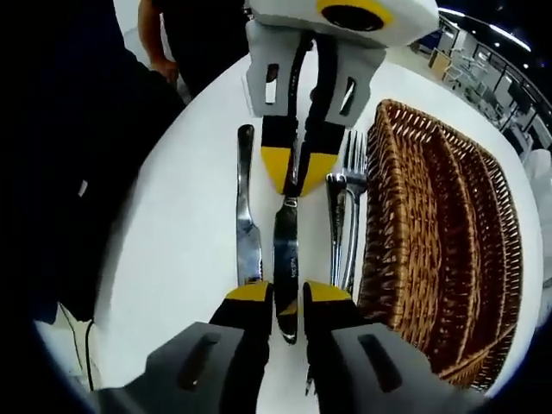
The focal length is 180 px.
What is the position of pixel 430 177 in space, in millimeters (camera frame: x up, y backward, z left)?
(28, -158, -164)

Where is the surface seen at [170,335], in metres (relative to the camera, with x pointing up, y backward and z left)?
(-0.112, -0.097, 0.098)

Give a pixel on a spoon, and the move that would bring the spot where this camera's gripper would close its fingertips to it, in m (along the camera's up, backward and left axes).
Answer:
(335, 185), offset (0.069, -0.030, -0.032)

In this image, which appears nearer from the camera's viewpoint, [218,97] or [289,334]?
[289,334]

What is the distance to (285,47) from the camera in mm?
74

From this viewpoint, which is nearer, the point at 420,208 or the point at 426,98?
the point at 420,208

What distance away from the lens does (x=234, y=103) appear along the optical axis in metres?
0.222

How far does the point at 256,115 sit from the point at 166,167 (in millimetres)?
138

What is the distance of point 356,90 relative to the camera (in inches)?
3.72

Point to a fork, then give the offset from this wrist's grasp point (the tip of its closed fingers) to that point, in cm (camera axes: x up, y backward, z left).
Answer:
(352, 164), offset (9.2, -4.2, -5.3)

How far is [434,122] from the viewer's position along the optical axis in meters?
0.145

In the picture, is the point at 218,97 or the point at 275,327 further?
the point at 218,97

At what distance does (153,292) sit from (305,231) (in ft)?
0.483

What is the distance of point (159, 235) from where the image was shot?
137 millimetres

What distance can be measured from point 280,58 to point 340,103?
0.153 ft

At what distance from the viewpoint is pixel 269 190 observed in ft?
0.517

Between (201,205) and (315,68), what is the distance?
0.320 metres

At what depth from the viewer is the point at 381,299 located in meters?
0.085

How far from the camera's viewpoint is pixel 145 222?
142 mm

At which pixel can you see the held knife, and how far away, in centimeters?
(286, 250), 13.3 centimeters
